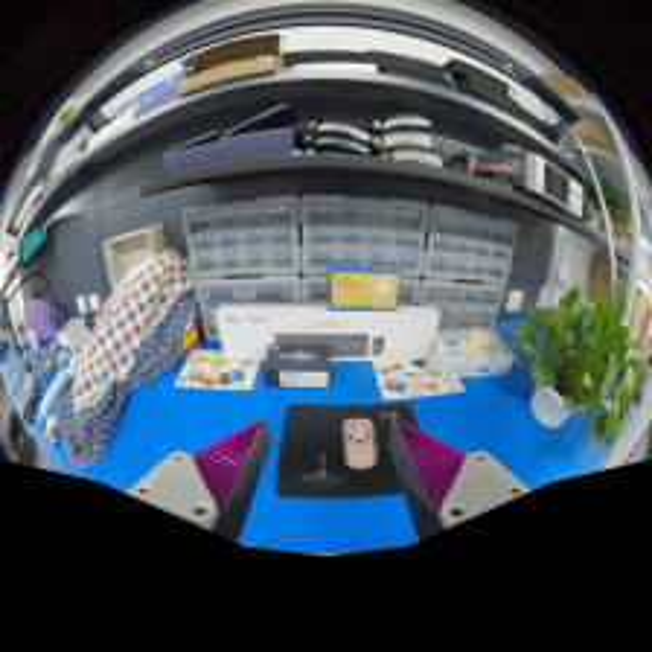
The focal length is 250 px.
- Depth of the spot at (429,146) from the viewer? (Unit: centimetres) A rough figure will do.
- ~40 cm.
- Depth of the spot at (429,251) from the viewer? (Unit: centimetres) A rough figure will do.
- ~56 cm.
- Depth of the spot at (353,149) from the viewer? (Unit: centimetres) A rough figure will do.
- ~42 cm.
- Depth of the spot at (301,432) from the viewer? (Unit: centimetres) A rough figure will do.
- ~45 cm.
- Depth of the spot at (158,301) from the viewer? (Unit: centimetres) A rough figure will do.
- ~58 cm.
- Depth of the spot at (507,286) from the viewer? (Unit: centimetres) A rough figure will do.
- ~76 cm.
